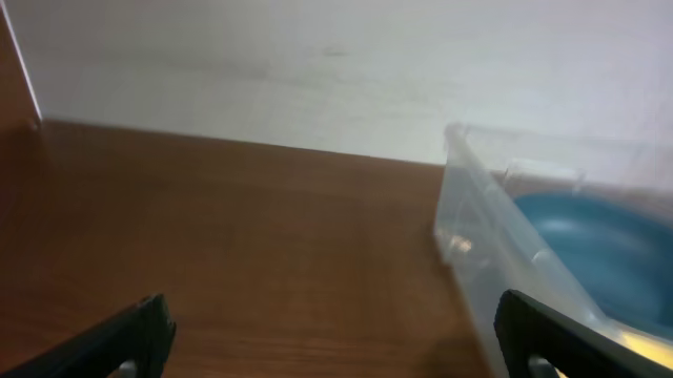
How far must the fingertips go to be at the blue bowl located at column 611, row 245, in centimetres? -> 42.8 cm
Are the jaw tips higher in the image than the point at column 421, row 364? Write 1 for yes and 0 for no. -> 1
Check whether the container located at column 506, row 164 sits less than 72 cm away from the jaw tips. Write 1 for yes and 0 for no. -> 1
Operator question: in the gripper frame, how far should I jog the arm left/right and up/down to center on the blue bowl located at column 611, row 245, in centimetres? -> right by 31.2 cm, then down by 15.4 cm
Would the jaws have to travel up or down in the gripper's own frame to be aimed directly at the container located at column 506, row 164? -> down
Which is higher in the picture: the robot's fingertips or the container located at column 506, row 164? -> the container located at column 506, row 164
